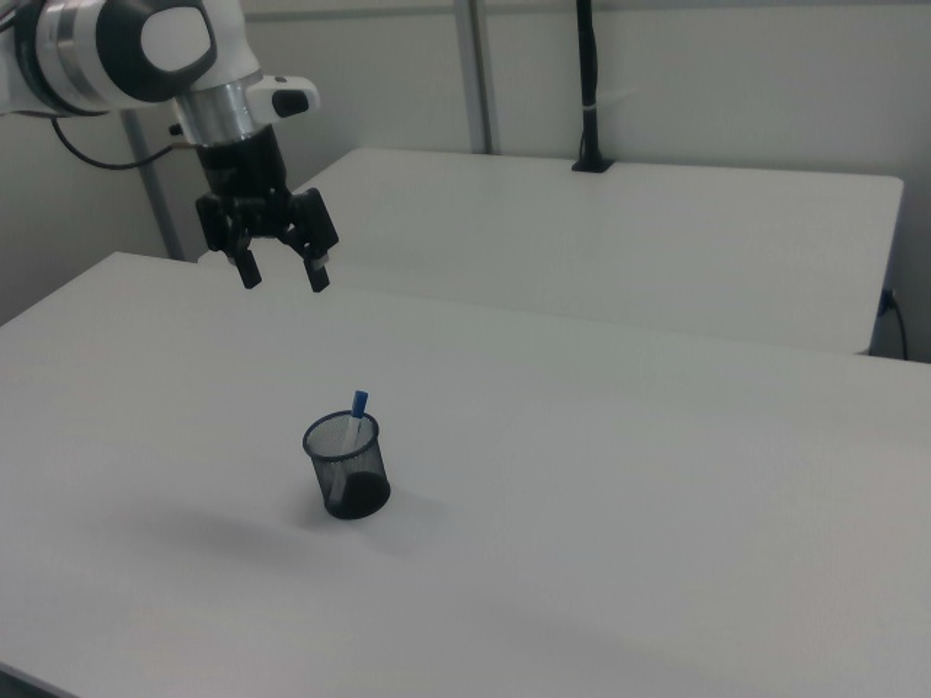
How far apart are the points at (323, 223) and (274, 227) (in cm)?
4.9
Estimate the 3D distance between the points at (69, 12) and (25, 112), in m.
0.110
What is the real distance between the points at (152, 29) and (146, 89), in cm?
4.6
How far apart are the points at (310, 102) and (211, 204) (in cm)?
16.1
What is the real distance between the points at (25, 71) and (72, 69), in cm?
5.5
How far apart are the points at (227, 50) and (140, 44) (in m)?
0.107
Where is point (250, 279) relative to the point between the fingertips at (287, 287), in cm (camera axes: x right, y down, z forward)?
-4.1, -0.9, 1.4
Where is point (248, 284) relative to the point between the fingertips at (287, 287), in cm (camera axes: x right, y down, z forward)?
-4.4, -0.4, 1.1
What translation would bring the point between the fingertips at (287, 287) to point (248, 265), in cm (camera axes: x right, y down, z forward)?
-4.3, -2.4, 0.9
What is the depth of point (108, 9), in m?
0.672
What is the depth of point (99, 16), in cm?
67.1
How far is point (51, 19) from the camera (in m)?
0.696
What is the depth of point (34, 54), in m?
0.706
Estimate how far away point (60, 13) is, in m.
0.693
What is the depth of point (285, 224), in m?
0.869
